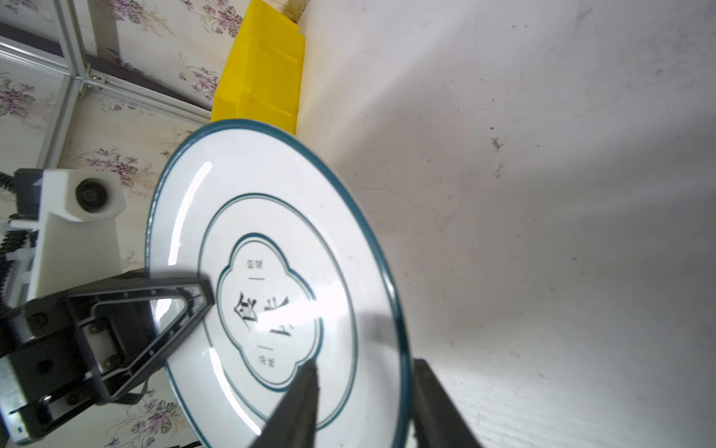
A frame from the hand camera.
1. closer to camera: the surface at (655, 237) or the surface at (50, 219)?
the surface at (655, 237)
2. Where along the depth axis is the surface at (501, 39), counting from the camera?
177 mm
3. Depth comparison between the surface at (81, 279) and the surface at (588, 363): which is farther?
the surface at (81, 279)
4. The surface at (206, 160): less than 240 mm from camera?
yes
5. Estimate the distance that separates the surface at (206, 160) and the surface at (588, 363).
206 mm
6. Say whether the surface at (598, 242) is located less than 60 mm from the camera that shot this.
no
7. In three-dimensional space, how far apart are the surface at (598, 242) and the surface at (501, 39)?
137 mm
